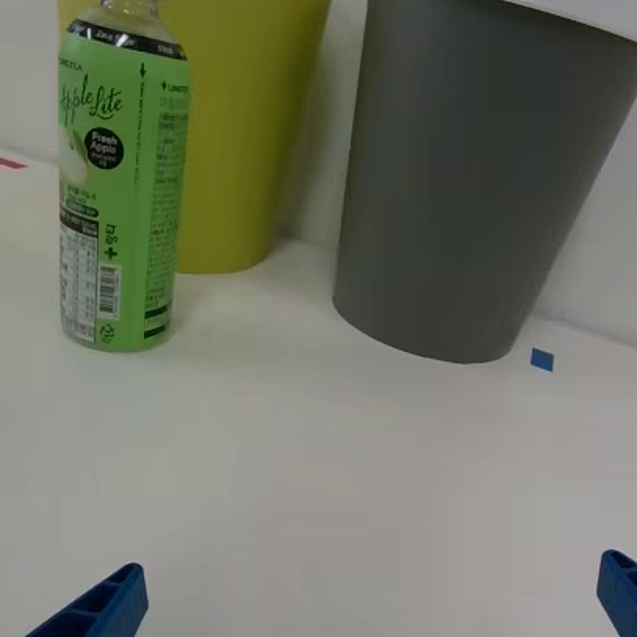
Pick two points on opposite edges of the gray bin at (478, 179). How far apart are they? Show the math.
Real size ≈ 22.5 cm
Opposite edges: (408, 351), (518, 4)
Apparent size = √((518 - 408)² + (351 - 4)²) = 364 px
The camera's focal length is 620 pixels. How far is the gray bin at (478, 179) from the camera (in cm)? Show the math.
Depth = focal length · real size / apparent size = 620 · 22.5 / 364 = 38.3 cm
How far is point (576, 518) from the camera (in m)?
0.33
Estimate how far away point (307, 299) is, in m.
0.50
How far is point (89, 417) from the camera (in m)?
0.31
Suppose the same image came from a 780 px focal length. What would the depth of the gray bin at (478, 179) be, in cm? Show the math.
Depth = focal length · real size / apparent size = 780 · 22.5 / 364 = 48.2 cm
